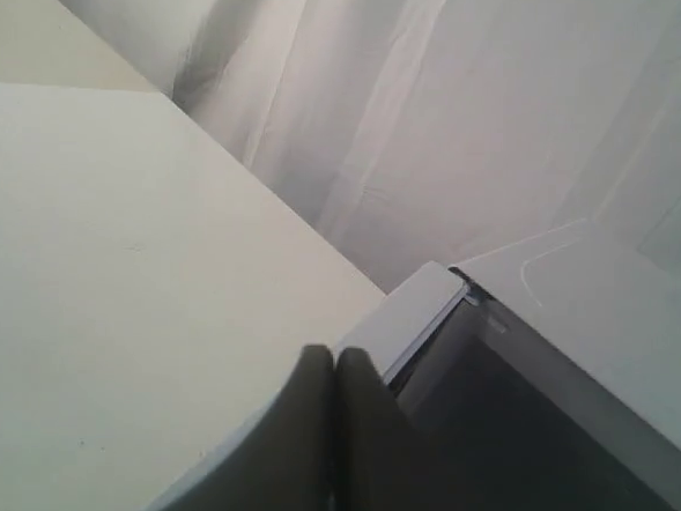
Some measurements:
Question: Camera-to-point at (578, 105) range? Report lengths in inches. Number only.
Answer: 25.0

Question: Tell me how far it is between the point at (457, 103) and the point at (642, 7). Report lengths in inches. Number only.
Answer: 8.9

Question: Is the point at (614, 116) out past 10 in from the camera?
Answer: Yes

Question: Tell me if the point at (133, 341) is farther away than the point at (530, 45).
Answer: No

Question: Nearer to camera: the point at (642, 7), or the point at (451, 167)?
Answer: point at (642, 7)

